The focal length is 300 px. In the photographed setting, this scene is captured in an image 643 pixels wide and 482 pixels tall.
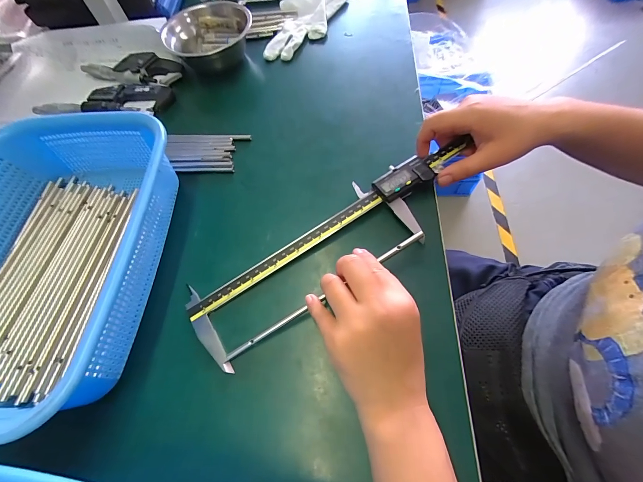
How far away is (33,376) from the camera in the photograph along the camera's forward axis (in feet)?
0.82

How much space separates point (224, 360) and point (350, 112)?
0.32 metres

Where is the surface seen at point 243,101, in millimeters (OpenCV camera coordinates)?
(-107, -192, 416)

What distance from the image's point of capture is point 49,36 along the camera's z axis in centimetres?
46.7

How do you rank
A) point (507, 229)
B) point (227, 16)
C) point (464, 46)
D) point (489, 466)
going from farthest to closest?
point (464, 46), point (507, 229), point (227, 16), point (489, 466)

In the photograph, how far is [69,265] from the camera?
0.993 ft

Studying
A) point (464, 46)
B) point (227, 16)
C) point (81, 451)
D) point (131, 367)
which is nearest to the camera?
point (81, 451)

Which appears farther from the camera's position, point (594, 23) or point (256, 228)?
point (594, 23)

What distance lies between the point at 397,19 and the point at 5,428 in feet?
2.03

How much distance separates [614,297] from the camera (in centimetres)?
20.6

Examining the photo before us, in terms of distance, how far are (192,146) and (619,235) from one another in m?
1.14

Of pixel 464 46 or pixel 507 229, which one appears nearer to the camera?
pixel 507 229

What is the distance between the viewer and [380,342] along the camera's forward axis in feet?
0.65

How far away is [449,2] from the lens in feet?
5.31

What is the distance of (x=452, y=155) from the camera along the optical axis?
32.0 centimetres

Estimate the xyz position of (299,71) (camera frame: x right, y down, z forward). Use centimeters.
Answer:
(-3.1, -23.9, 42.6)

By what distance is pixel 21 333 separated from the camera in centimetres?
27.0

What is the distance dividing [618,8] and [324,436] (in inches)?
82.74

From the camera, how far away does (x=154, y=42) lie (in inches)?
17.42

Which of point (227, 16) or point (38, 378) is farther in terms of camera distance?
point (227, 16)

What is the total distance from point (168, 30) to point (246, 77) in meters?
0.12

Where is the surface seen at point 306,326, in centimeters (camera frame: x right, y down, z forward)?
(-1.3, 7.6, 26.8)

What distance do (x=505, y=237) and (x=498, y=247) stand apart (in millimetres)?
39
